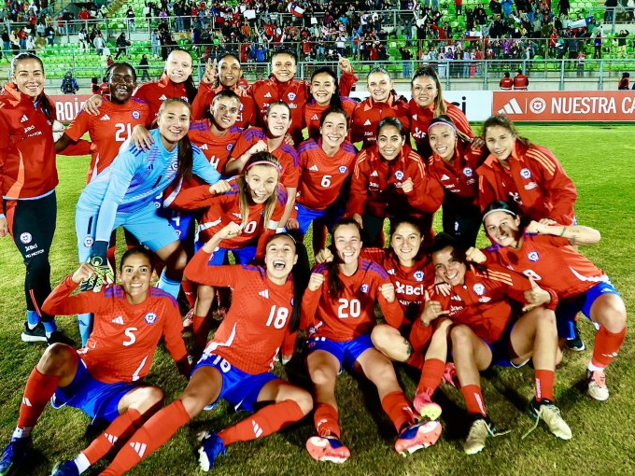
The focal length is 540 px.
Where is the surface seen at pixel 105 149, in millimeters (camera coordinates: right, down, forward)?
(-1908, -793, 4796)

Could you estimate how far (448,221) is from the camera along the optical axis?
5.53 m

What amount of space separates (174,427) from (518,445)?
6.28 feet

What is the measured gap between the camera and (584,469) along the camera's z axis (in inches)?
115

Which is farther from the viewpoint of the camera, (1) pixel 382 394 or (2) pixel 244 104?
(2) pixel 244 104

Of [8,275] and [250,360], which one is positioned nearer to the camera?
[250,360]

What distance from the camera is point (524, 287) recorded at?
3.82 m

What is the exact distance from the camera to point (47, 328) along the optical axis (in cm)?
430

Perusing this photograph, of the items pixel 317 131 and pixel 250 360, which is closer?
pixel 250 360

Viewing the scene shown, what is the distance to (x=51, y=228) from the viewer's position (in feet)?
14.4

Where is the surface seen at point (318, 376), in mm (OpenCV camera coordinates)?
(7, 878, 3457)

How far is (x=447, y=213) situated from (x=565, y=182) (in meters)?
1.45

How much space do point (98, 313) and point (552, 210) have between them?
10.8ft

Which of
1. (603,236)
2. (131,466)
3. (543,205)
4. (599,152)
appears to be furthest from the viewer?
(599,152)

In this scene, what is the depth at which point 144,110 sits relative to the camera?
5069 mm

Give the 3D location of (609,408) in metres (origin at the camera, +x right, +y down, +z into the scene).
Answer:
(1.78, 1.04, 3.45)

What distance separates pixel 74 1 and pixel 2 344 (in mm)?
31404

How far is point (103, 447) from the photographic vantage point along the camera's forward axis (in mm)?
2824

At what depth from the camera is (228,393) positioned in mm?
3359

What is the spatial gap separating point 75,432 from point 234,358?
1036 mm

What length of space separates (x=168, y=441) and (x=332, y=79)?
3.69 metres

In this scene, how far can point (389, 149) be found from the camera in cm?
466

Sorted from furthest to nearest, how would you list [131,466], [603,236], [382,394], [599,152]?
[599,152]
[603,236]
[382,394]
[131,466]
